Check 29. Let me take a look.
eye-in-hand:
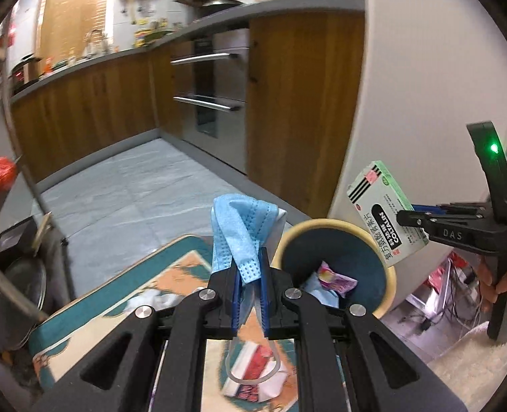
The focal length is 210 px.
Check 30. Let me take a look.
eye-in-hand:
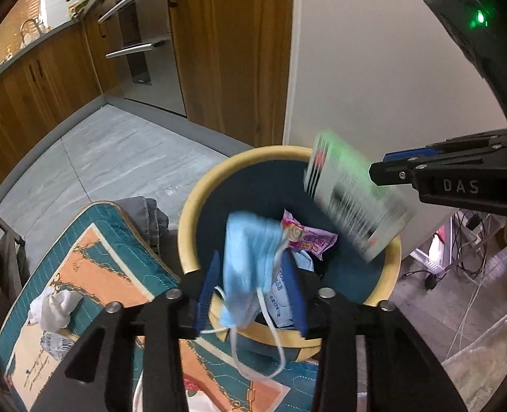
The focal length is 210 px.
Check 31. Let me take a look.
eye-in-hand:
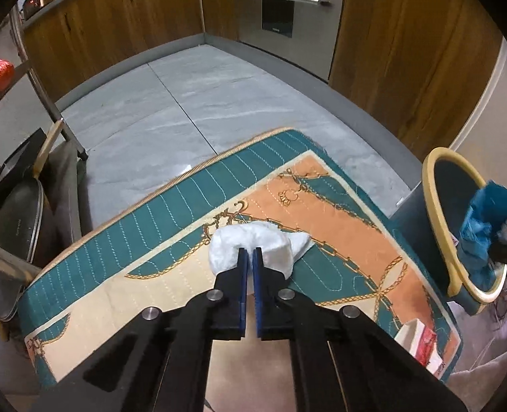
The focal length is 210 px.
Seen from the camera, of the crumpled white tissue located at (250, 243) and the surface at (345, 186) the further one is the surface at (345, 186).
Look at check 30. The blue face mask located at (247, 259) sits 138 mm from the camera.
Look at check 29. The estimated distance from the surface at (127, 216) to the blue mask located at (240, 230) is 914 mm.
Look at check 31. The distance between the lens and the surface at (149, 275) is 168 mm.
